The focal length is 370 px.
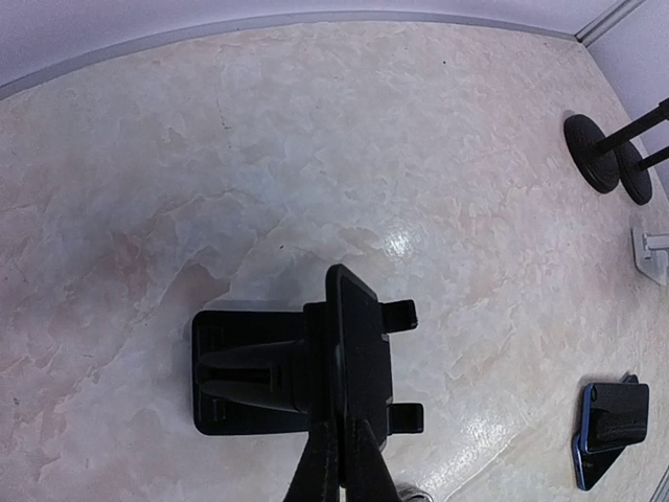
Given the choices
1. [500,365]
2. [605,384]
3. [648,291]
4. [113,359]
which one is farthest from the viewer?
[648,291]

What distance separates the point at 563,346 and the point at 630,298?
0.566 feet

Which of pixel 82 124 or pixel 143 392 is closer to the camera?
pixel 143 392

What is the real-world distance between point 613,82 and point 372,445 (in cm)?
86.5

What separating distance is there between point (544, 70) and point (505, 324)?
38.0cm

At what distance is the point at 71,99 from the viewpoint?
0.202m

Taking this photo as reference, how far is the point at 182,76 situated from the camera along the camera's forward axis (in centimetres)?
23.6

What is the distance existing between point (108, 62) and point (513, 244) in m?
0.365

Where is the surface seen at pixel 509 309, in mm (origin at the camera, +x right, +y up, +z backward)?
(142, -47, -278)

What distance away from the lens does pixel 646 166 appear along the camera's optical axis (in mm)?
412

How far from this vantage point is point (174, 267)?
0.665 ft

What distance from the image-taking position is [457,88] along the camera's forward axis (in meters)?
0.330

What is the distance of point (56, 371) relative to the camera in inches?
6.37

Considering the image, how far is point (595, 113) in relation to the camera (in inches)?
17.59

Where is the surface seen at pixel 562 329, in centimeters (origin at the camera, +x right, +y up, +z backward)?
(21.2, -7.3, -29.5)

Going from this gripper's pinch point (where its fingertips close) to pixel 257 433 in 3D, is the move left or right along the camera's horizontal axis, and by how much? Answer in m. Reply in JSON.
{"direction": "left", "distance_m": 0.045}

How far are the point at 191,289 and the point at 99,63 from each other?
0.191 meters

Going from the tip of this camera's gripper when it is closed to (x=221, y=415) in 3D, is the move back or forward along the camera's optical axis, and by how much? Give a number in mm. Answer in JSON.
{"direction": "forward", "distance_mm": 89}

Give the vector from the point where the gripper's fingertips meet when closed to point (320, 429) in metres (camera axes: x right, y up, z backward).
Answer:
(-0.005, 0.007, 0.010)

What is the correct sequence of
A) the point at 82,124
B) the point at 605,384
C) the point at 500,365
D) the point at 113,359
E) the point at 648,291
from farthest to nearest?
1. the point at 648,291
2. the point at 605,384
3. the point at 500,365
4. the point at 82,124
5. the point at 113,359

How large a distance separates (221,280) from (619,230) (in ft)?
1.543

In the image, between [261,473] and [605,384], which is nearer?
[261,473]

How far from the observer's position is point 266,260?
0.223 metres

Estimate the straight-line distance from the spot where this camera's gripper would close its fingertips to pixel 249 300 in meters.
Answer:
0.131

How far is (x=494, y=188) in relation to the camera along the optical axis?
1.010 ft

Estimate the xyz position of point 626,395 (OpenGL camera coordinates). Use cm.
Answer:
(31.5, -15.5, -29.1)
